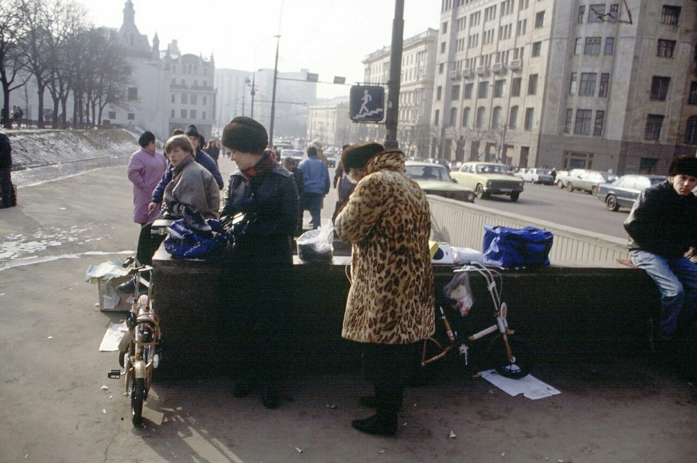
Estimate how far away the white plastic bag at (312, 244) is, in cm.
446.5
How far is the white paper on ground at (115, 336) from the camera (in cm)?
513.3
